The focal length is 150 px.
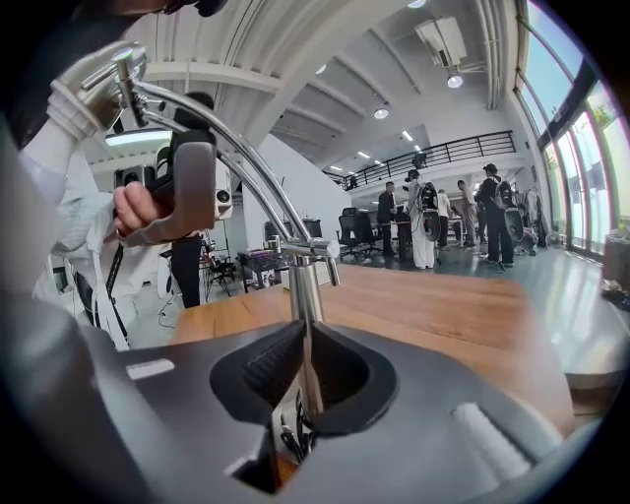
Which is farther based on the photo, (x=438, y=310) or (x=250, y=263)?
(x=250, y=263)

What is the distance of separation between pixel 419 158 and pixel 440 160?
83.1cm

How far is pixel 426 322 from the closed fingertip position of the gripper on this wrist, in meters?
0.420

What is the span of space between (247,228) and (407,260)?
3.189 m

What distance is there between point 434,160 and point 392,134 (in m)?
2.164

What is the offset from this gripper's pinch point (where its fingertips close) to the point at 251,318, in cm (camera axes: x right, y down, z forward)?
(-20.6, 19.1, 36.5)

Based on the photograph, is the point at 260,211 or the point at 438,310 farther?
the point at 260,211

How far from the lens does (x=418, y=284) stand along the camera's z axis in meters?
0.557

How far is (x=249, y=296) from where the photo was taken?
25.93 inches

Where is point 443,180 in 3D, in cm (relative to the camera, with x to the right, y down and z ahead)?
(484.7, -252.6, 415.7)

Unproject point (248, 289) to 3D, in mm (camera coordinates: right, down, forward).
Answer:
(-1007, 649, 2196)

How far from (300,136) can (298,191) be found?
14.849 feet

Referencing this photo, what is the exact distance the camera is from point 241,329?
408mm

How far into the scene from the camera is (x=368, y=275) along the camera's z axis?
30.92 inches

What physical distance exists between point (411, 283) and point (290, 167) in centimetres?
398.3

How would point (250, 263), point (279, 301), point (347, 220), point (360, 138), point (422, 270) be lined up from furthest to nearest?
point (360, 138)
point (347, 220)
point (422, 270)
point (250, 263)
point (279, 301)

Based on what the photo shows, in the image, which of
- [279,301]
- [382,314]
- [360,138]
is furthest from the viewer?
[360,138]

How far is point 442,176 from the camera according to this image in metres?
4.019

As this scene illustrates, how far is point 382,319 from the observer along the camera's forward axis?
39.1 cm

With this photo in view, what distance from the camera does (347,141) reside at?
6.383 m

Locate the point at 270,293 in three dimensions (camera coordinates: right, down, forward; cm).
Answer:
(-20.2, 21.6, 68.0)

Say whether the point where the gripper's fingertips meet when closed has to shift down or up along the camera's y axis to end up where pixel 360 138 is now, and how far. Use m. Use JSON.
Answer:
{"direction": "up", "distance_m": 5.343}

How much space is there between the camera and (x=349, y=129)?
6140 mm

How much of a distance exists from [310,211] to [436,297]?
3868 mm

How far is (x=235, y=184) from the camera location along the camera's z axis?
387.9cm

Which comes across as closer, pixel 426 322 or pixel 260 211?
pixel 426 322

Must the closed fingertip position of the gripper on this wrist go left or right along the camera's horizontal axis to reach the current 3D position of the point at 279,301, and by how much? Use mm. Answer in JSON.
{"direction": "left", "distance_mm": 132}
